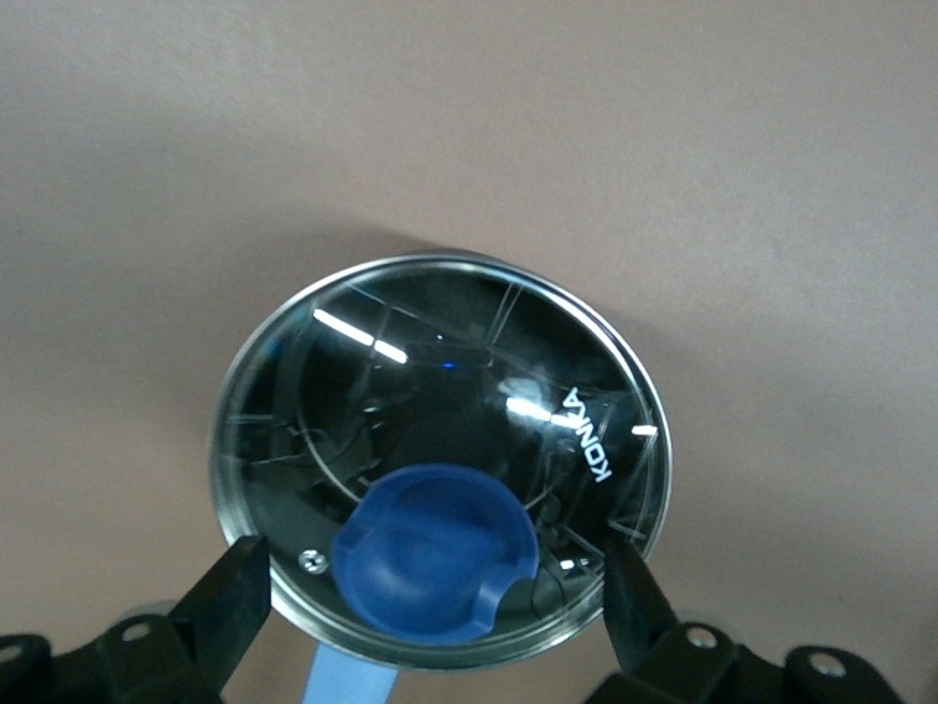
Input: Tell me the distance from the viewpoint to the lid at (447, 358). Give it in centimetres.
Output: 22.7
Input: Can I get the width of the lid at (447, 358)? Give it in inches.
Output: 6.9
